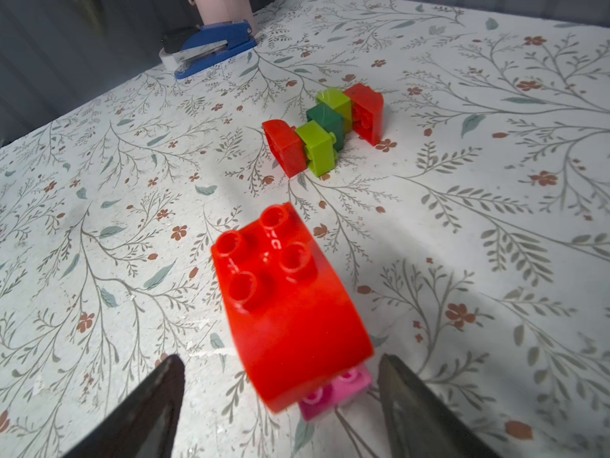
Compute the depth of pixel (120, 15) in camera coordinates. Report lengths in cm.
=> 45.6 cm.
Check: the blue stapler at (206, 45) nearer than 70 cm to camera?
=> Yep.
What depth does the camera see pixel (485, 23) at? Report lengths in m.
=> 0.319 m.
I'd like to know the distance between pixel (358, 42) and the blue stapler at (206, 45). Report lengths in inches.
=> 10.0 in.
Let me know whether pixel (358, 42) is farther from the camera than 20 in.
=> Nope.
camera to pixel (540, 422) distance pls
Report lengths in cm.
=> 12.3 cm.
